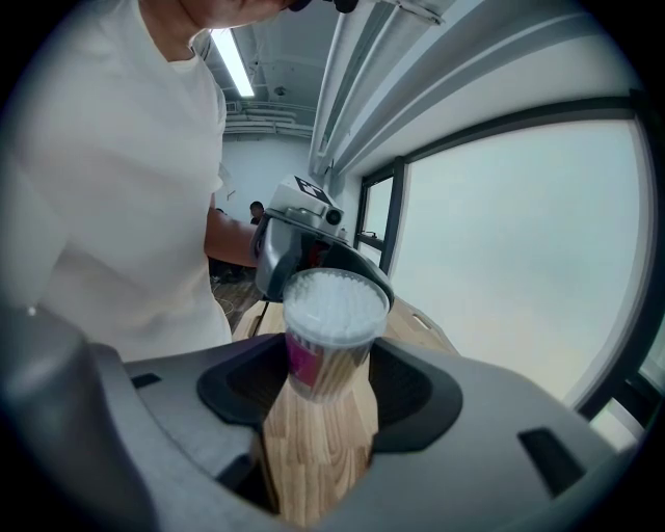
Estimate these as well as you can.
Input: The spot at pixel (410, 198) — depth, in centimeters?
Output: Approx. 125.7 centimeters.
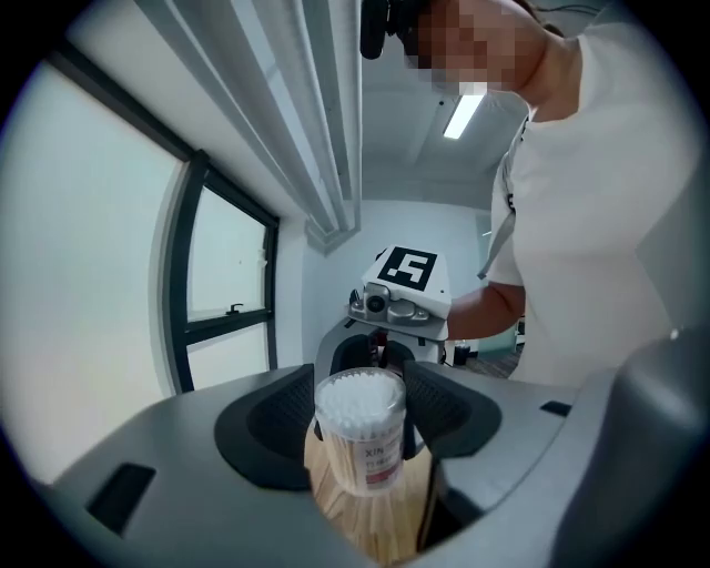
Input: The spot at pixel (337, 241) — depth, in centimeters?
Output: Approx. 245.5 centimeters.
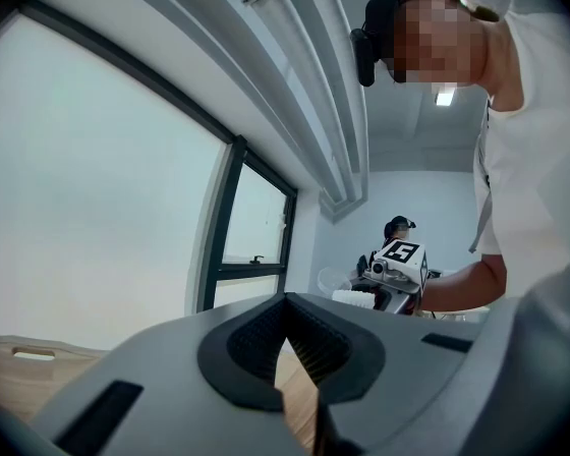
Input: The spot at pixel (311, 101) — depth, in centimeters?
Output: Approx. 77.7 centimeters.
